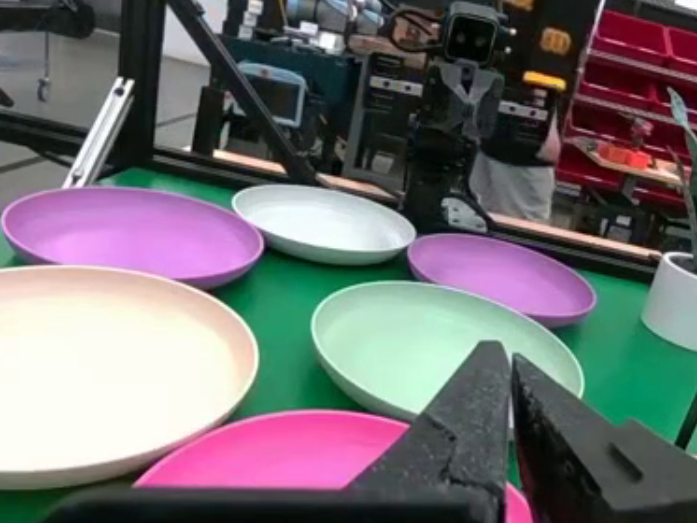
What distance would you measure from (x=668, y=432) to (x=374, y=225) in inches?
15.15

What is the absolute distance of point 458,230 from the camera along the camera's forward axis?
732 millimetres

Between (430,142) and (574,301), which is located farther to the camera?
(430,142)

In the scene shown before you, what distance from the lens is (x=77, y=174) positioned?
70.3 cm

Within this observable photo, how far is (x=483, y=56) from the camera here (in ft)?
1.84

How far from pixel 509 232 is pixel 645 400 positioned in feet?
1.15

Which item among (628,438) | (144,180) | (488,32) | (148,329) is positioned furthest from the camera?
(144,180)

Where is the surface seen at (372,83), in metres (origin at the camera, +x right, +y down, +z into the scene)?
(0.025, -0.167, 0.567)

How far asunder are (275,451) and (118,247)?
0.30 m

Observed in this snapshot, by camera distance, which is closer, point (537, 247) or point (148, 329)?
point (148, 329)

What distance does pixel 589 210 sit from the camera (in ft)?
9.59

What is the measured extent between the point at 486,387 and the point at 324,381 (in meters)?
0.34

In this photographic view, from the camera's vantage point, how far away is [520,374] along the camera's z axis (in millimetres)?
88

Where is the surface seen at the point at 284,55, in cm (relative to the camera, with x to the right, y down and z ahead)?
(-27.2, -92.5, 276.2)

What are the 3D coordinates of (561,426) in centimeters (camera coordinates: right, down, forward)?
(2.6, 2.0, 7.0)

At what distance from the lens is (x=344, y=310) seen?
0.47 metres

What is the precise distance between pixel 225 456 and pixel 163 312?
151 mm

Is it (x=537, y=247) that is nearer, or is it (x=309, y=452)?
(x=309, y=452)

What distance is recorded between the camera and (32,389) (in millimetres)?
352

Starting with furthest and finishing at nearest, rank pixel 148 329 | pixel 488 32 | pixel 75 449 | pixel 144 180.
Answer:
pixel 144 180
pixel 488 32
pixel 148 329
pixel 75 449

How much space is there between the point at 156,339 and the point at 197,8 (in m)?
0.45

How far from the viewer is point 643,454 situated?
0.198 feet

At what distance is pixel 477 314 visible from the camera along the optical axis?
1.645 ft
